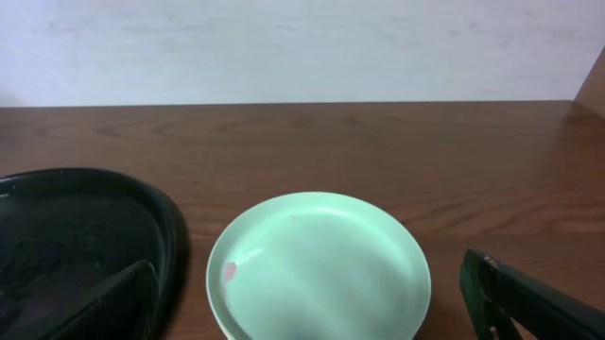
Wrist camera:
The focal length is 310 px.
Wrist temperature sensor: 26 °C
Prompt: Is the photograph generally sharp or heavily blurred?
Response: Generally sharp

Prompt: What's the camera's distance to the white wall near x=302, y=47? Give it in cm.
Response: 55.6 centimetres

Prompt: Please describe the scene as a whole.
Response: A dark brown wooden surface extends towards a plain white background. A pale green dish with a small pink mark rests near the centre, and a black round object is partly visible on the left. Two dark gripper fingers reach into view from the lower left and lower right.

Prompt: need distance the white wall near x=302, y=47 to point x=440, y=20
Give it in cm.
Response: 24.6 centimetres

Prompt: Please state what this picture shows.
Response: The picture shows a pale green dish and a black round object on a dark brown wooden surface, with dark gripper fingers visible at the lower edges.

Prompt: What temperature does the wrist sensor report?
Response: 26 °C

